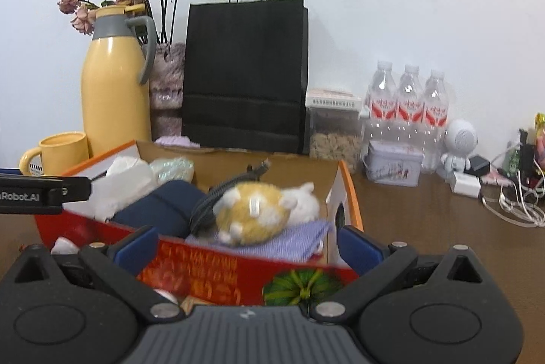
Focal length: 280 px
**Question:** Is the box at pixel (391, 162) or the yellow plush toy longer in real life?
A: the box B: the yellow plush toy
**Answer:** A

**Question:** What depth direction, closer to the camera or farther from it, takes the yellow plush toy to the box at pixel (391, 162)?
A: closer B: farther
**Answer:** B

**Question:** Horizontal centring check: should the box at pixel (391, 162) move left or right, with the camera held still?
A: left B: right
**Answer:** A

